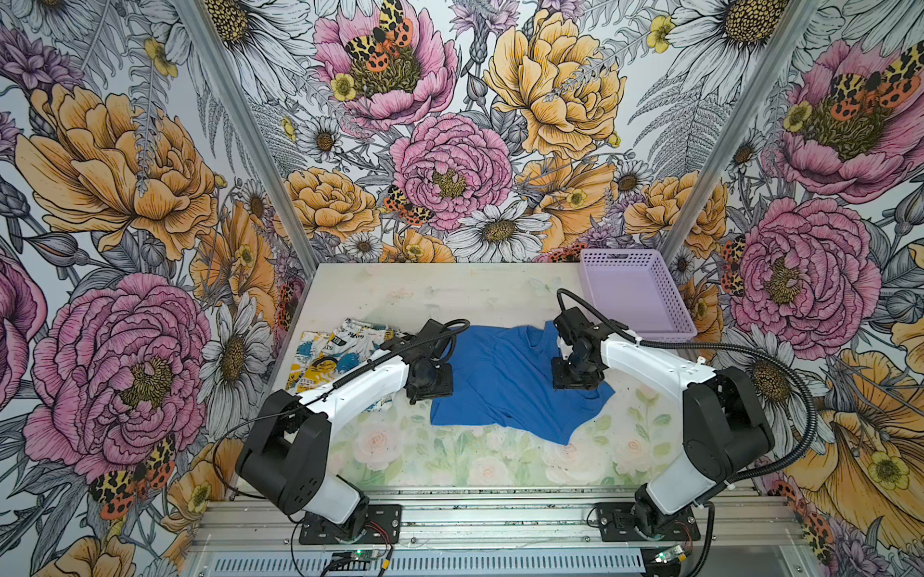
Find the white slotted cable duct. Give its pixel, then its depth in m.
(211, 563), 0.719 m
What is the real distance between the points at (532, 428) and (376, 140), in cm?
82.4
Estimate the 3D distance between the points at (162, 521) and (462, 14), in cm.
113.8
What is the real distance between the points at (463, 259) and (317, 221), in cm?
47.8
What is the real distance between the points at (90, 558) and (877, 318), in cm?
129.8
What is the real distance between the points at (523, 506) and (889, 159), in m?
0.902
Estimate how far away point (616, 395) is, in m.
0.938
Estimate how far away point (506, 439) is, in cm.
87.0
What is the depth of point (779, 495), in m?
0.803
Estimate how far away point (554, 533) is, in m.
0.748
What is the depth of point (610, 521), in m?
0.753
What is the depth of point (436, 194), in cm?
106.6
